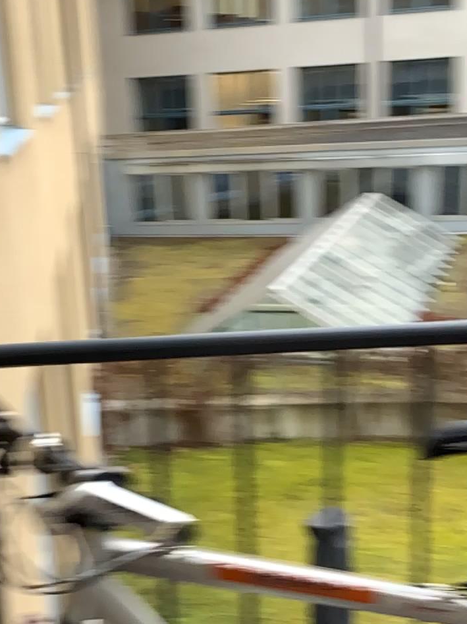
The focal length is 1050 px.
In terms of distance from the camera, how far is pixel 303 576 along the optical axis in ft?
4.21

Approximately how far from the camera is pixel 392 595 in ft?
4.45

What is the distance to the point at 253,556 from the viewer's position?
126 cm

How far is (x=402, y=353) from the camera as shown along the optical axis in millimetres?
1473

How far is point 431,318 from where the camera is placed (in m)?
1.98

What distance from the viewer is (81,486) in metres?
1.03

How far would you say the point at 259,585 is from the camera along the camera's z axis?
1.27m

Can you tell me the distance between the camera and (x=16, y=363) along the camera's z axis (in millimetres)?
1412
